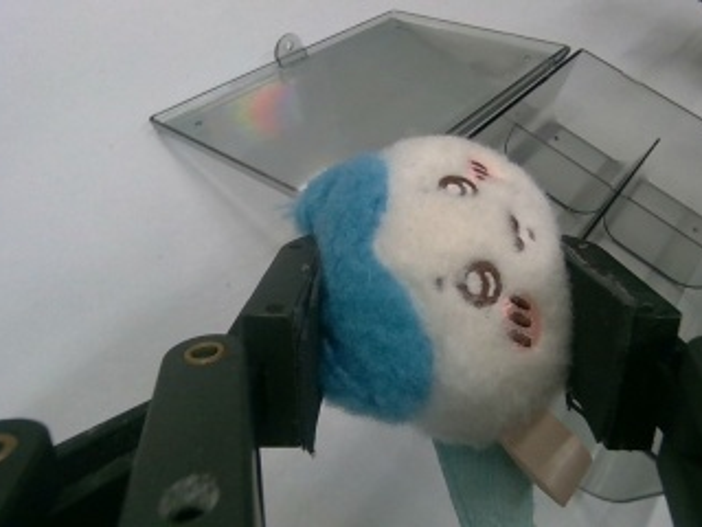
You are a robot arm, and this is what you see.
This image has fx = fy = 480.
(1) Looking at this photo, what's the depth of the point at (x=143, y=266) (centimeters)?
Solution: 18.9 centimeters
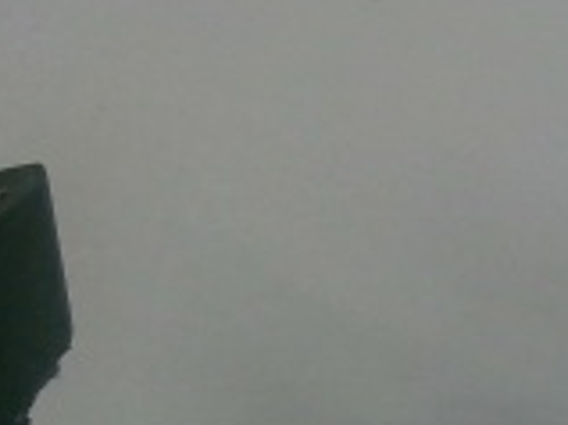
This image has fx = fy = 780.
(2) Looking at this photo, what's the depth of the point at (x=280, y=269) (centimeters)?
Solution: 16.2 centimeters
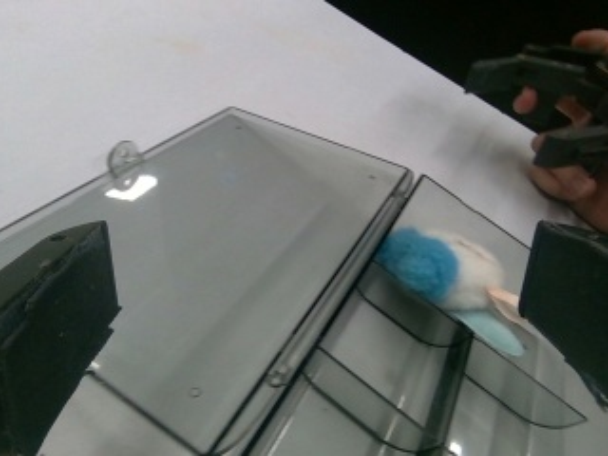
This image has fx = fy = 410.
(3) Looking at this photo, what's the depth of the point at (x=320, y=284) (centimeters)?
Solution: 21.3 centimeters
